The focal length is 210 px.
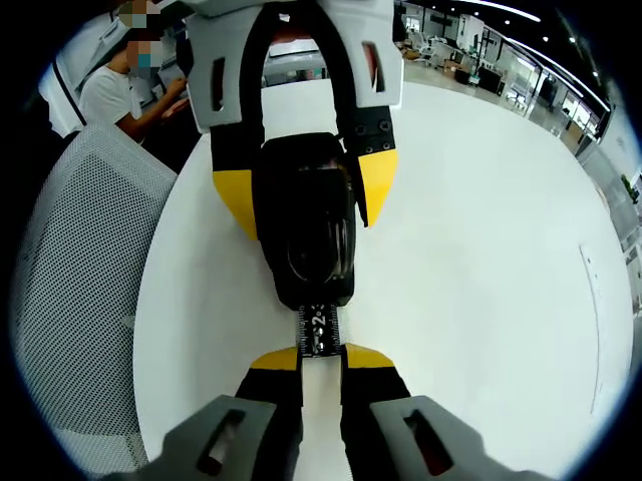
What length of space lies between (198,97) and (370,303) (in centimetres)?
15.7

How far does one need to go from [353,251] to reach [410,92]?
15.76 inches

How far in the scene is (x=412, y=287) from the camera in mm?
140

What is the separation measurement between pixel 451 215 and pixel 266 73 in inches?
36.16

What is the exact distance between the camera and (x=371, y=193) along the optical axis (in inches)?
4.33

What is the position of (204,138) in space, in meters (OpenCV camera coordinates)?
(-0.187, -0.170, 0.260)

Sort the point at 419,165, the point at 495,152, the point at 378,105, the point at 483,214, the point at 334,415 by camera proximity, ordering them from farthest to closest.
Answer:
the point at 495,152
the point at 419,165
the point at 483,214
the point at 334,415
the point at 378,105

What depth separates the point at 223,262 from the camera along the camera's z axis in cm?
15.8

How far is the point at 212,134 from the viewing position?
0.081 m

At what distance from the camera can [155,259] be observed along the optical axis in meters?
0.163

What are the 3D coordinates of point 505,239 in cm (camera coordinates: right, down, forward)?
(17.7, -0.8, 15.2)

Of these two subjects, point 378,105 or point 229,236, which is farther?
point 229,236

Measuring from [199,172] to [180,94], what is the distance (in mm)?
851

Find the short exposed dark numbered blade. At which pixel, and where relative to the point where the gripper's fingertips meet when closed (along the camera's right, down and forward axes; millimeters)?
(316, 333), offset (-9, -12, -9)

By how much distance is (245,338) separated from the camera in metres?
0.129

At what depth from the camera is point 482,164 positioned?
20.2 centimetres

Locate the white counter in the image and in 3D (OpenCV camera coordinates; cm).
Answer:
(482, 251), at (13.8, 0.3, 14.9)

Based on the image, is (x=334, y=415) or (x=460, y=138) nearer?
(x=334, y=415)

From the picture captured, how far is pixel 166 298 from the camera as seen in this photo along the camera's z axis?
14.4 centimetres
